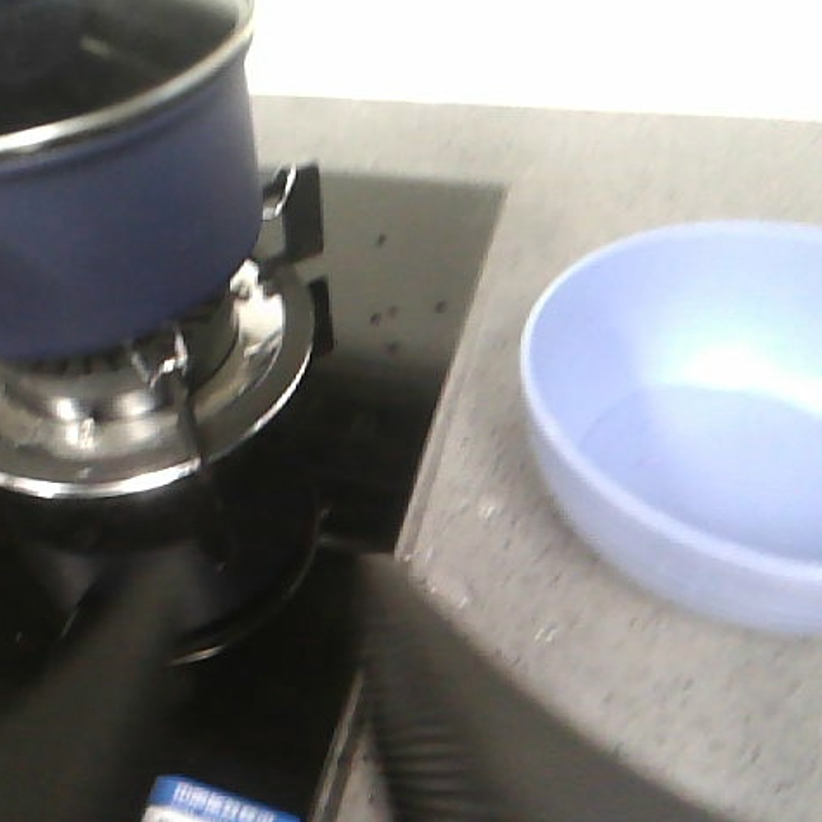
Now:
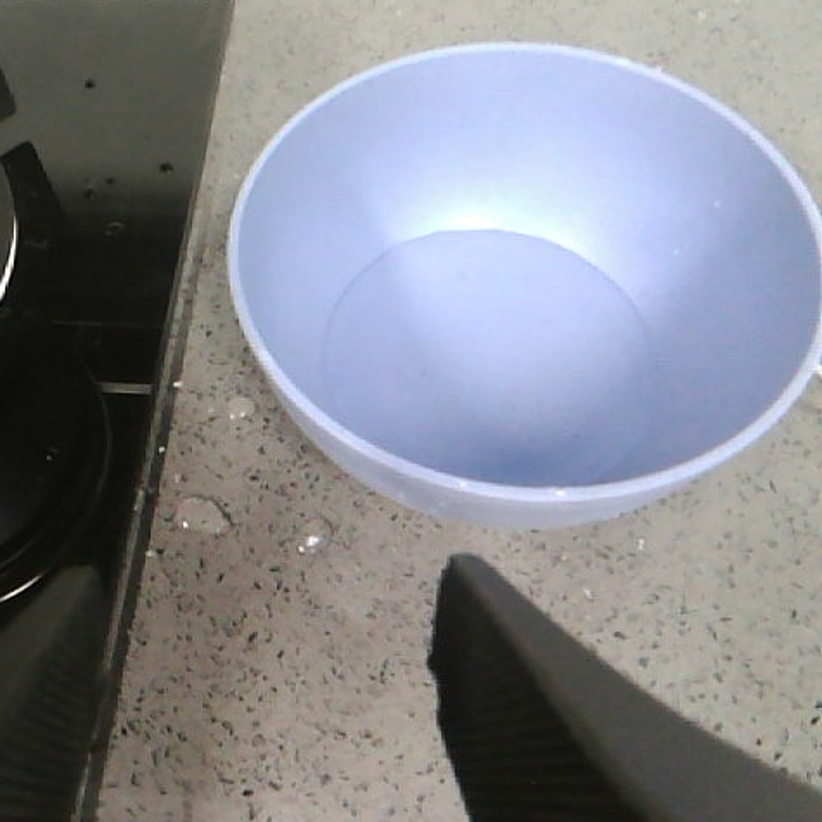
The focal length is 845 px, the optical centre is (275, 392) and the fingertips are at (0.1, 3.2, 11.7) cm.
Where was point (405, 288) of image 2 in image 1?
[654, 426]
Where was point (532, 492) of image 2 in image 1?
[794, 568]
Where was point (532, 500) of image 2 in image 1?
[795, 578]
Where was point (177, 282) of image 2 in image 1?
[442, 393]
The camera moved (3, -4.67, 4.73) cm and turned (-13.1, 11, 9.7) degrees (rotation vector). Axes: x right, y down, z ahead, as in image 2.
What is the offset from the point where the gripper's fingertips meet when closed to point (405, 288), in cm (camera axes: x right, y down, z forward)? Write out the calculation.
In image 1: (654, 426)
Lens distortion: small
Corrected for the turn = (654, 426) rotated by (13.1, -11, -9.7) degrees = (464, 186)
Parallax in y = 186 - 288 = -102 px
Pixels from centre = 186 - 392 = -206 px
Depth = (focal length * move down - pixels from centre * move ahead) / parallax = (845 * (-4.67) - (-206) * 4.73) / (-102) = (-3946.15 - (-974.38)) / (-102) = -2971.77 / (-102) = 29.1 cm
Right of the camera = (x - centre x) * depth / focal length = (405 - 275) * 29.1 / 845 = 4.5 cm
Down from the camera = (y - centre y) * depth / focal length = (288 - 392) * 29.1 / 845 = -3.6 cm
From the fingertips = (right, down, depth) - fingertips = (4.5, -3.6, 29.1) - (0.1, 3.2, 11.7) = (4.4, -6.8, 17.4) cm
Between the fingers? no
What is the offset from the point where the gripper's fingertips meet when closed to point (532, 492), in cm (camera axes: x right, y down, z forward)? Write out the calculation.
In image 1: (794, 568)
Lens distortion: small
Corrected for the turn = (794, 568) rotated by (13.1, -11, -9.7) degrees = (592, 298)
Parallax in y = 298 - 492 = -194 px
Pixels from centre = 298 - 392 = -94 px
Depth = (focal length * move down - pixels from centre * move ahead) / parallax = (845 * (-4.67) - (-94) * 4.73) / (-194) = (-3946.15 - (-444.62)) / (-194) = -3501.53 / (-194) = 18.0 cm
Right of the camera = (x - centre x) * depth / focal length = (532 - 275) * 18.0 / 845 = 5.5 cm
Down from the camera = (y - centre y) * depth / focal length = (492 - 392) * 18.0 / 845 = 2.1 cm
From the fingertips = (right, down, depth) - fingertips = (5.5, 2.1, 18.0) - (0.1, 3.2, 11.7) = (5.4, -1.1, 6.3) cm
Between the fingers? no
